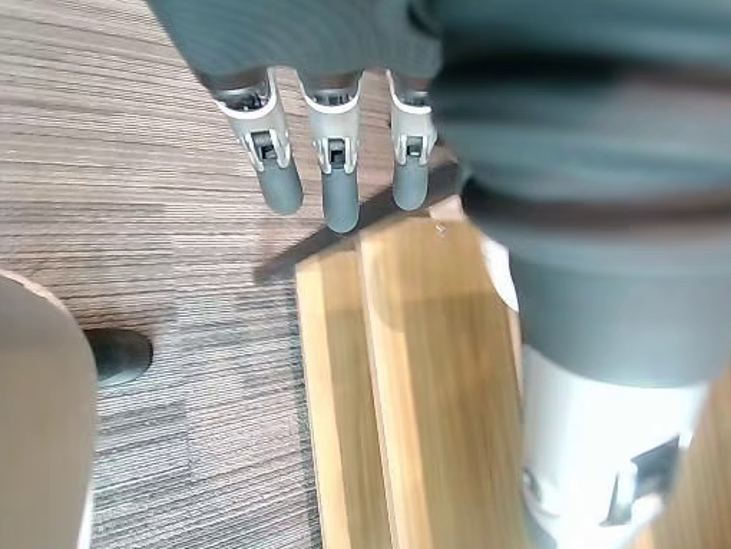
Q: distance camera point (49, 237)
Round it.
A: 49 centimetres
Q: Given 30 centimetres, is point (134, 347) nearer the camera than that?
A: No
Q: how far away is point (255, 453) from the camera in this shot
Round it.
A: 57 centimetres
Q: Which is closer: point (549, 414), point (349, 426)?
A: Point (549, 414)
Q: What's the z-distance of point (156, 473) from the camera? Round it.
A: 51 centimetres
